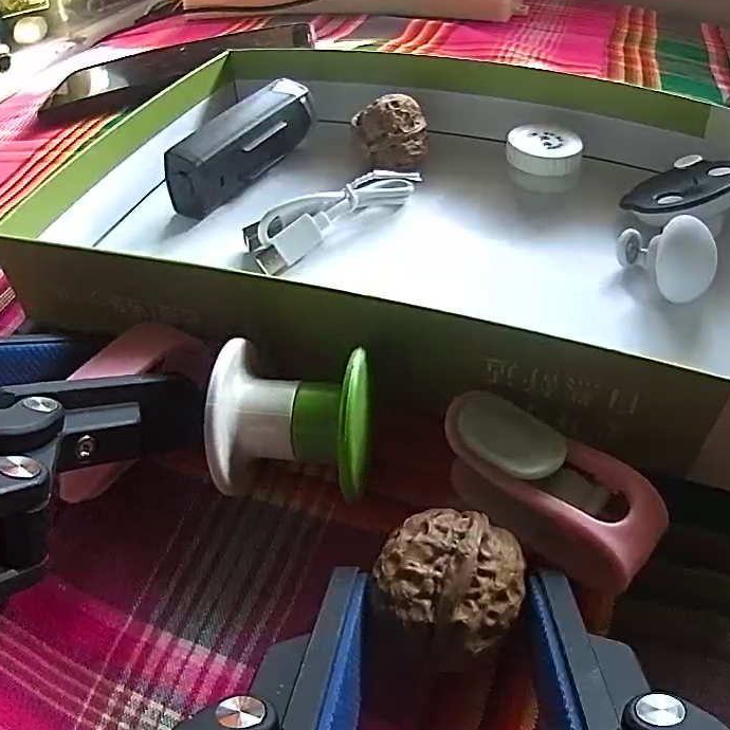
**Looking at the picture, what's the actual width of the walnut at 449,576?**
2.6 centimetres

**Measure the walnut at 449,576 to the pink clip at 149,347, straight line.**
9.1 centimetres

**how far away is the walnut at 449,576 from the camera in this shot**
10.7 centimetres

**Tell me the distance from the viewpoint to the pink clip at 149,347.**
14.4 centimetres

